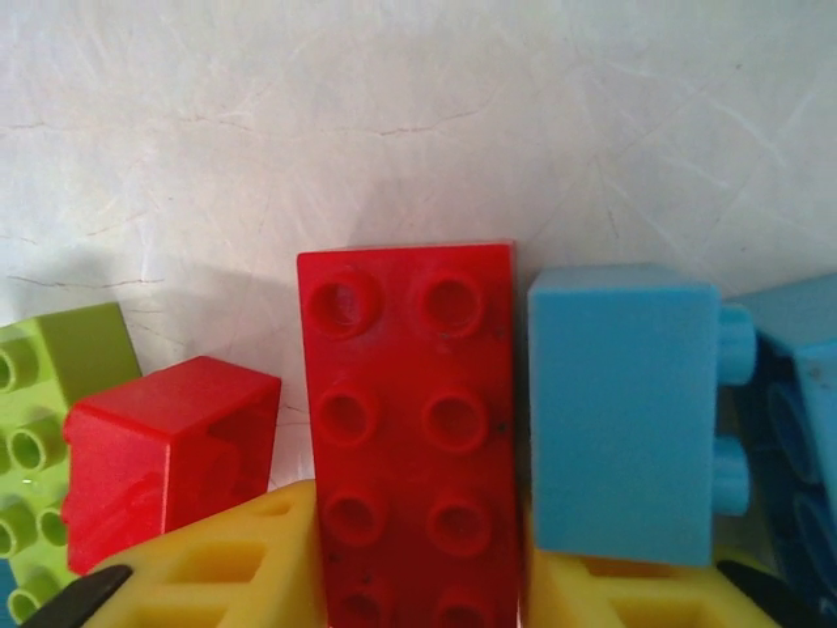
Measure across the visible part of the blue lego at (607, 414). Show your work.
Physical size ≈ 2.0 cm
Edges: (531, 414), (714, 414)
Size in the image = 714 - 531 = 183 px
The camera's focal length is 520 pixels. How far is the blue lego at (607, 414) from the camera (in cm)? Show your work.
Distance = focal length · physical size / size in the image = 520 · 2.0 / 183 = 5.7 cm
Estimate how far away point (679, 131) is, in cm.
7.7
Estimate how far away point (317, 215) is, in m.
0.10
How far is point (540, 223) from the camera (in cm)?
8.5
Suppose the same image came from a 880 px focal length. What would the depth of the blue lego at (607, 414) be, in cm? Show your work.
Distance = focal length · physical size / size in the image = 880 · 2.0 / 183 = 9.6 cm
